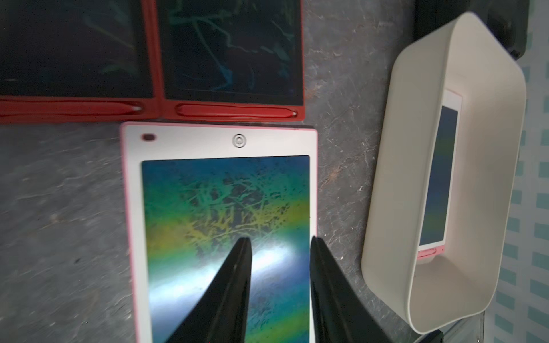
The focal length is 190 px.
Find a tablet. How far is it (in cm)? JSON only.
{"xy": [220, 183], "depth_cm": 18.9}
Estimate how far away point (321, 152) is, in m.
0.249
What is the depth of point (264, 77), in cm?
21.0
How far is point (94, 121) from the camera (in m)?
0.148
